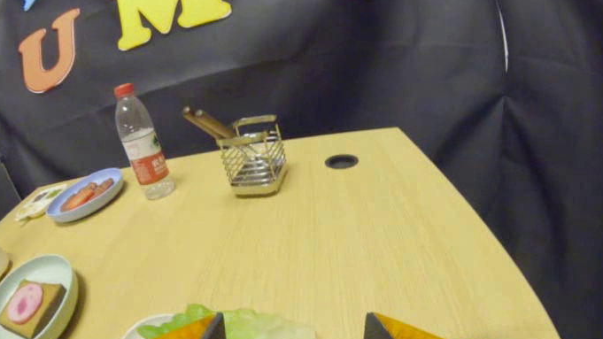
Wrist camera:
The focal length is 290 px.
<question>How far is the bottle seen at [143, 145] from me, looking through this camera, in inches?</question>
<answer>17.4 inches</answer>
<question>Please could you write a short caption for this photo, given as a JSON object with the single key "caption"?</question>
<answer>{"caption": "A light wooden table with food, a bottle and a wire basket in front of a dark cloth backdrop"}</answer>
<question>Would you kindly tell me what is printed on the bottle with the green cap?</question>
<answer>The bottle's cap is red, not green.</answer>
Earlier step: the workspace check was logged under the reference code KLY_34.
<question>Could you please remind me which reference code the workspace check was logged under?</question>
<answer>The workspace check was logged under the reference code KLY_34.</answer>
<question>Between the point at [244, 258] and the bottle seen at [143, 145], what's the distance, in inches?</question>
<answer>12.1 inches</answer>
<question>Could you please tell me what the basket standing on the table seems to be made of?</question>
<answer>It seems to be made of gold-coloured metal wire.</answer>
